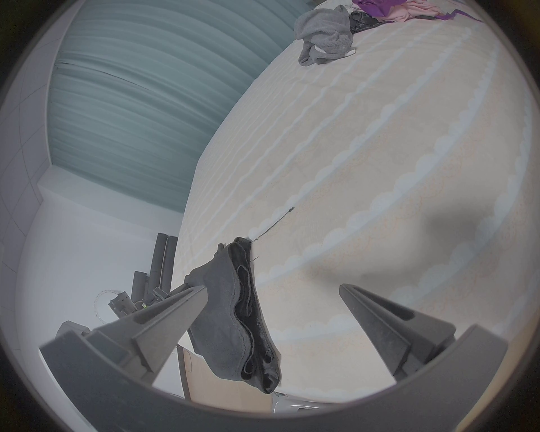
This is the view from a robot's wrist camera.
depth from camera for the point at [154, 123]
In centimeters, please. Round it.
112
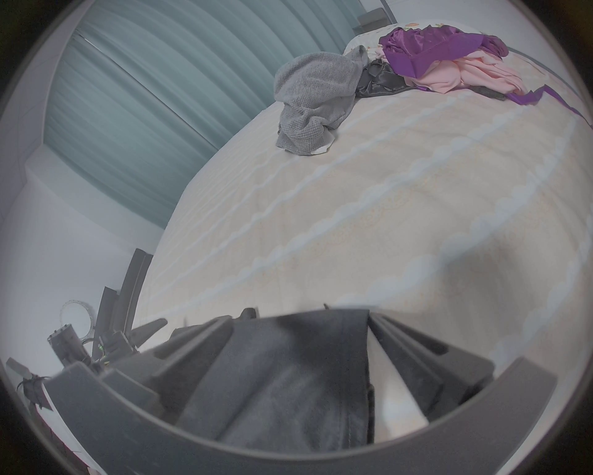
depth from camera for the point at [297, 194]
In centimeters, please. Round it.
20
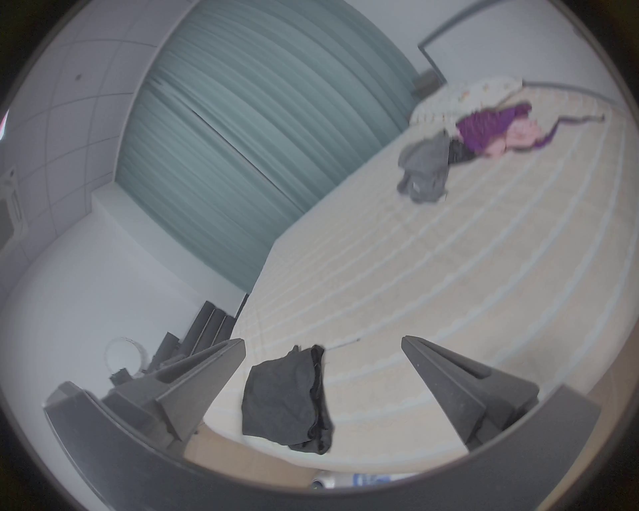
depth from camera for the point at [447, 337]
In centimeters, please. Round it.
21
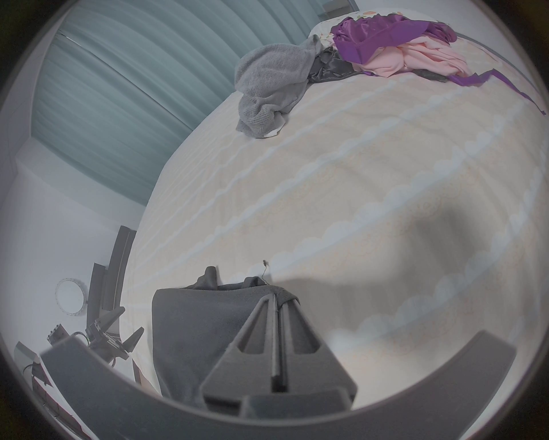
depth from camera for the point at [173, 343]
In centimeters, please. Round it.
16
